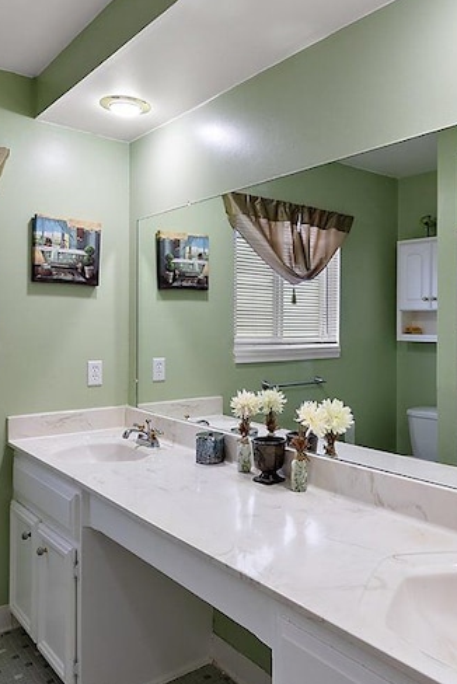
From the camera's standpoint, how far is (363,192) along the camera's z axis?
1781mm

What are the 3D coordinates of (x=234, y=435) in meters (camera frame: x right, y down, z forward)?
(0.03, 0.35, 2.34)

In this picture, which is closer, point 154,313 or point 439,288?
point 439,288

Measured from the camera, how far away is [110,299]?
120 inches

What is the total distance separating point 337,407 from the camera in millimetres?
1846

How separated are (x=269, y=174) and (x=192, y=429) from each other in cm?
110

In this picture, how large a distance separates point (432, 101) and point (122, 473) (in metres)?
1.55

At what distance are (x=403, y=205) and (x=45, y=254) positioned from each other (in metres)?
1.75

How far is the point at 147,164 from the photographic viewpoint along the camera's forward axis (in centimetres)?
294

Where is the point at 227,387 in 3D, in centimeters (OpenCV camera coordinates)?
(0, 18, 241)

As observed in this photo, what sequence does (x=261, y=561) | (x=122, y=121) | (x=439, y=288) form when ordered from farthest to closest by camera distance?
1. (x=122, y=121)
2. (x=439, y=288)
3. (x=261, y=561)

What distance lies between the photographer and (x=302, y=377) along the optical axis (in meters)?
2.01

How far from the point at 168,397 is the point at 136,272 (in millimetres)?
670

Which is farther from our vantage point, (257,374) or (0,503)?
(0,503)

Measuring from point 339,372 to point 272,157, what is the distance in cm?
81

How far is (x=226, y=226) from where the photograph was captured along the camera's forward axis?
93.9 inches

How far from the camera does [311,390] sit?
6.45ft

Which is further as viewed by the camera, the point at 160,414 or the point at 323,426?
the point at 160,414

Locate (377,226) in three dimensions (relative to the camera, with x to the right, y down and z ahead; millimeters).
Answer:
(440, -340, 1742)

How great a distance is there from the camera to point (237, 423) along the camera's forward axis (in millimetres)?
2353

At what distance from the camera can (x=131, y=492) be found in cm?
192

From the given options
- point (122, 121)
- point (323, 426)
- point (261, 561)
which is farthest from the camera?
point (122, 121)

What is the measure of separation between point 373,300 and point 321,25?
857mm
